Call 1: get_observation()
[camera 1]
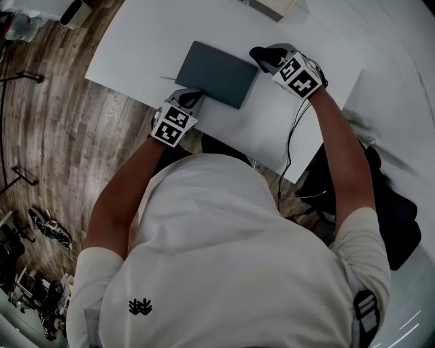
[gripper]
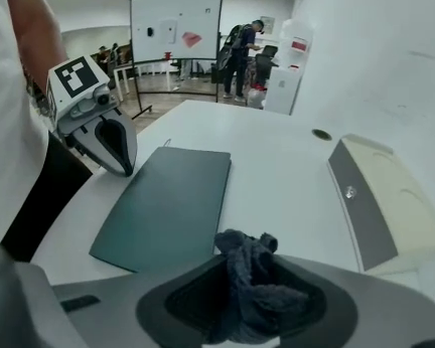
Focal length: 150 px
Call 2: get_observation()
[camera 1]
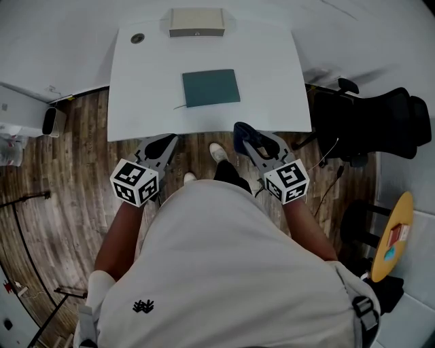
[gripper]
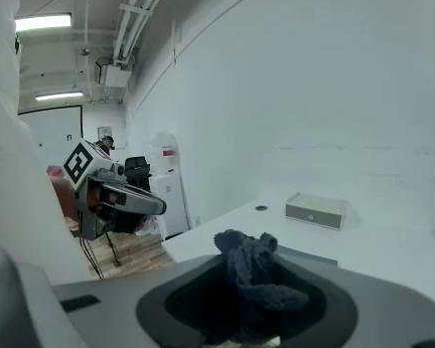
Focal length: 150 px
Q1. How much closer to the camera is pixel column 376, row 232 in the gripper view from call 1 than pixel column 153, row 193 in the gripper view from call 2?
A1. 159.0 cm.

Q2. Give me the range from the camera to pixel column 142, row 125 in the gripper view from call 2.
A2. 263.9 cm.

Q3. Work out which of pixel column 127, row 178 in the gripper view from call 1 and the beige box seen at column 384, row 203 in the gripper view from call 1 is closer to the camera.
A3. The beige box seen at column 384, row 203 in the gripper view from call 1.

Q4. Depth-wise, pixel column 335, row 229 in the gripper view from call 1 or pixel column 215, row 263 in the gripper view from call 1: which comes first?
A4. Pixel column 215, row 263 in the gripper view from call 1.

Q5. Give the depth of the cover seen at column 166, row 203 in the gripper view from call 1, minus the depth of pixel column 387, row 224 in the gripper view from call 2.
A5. -16.7 cm.

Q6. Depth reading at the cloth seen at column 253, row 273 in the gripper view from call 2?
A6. 8.4 cm.

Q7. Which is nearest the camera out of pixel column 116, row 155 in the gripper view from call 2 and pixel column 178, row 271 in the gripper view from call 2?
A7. Pixel column 178, row 271 in the gripper view from call 2.

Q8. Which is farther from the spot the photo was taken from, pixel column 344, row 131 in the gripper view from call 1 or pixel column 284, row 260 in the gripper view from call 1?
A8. Pixel column 344, row 131 in the gripper view from call 1.

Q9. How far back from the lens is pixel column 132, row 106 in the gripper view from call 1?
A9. 262.5 cm.

